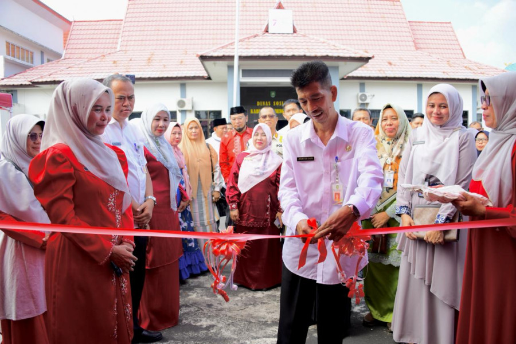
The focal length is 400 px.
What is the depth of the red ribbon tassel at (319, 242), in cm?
218.0
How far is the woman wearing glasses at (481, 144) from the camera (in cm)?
628.5
